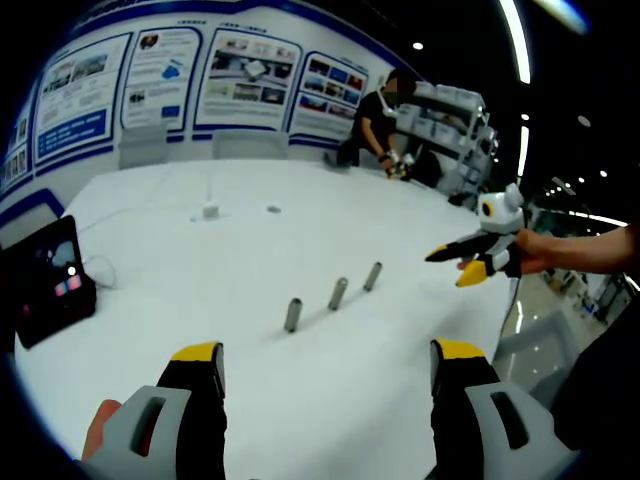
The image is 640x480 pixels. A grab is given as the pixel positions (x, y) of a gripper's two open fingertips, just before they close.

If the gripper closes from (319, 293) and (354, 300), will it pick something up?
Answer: Yes

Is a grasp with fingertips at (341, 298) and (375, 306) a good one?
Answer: No

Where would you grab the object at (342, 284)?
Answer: [[326, 291], [347, 300]]

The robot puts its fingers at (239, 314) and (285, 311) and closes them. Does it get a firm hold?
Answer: No

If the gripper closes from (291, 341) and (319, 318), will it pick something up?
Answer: No

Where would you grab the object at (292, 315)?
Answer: [[269, 319], [314, 316]]

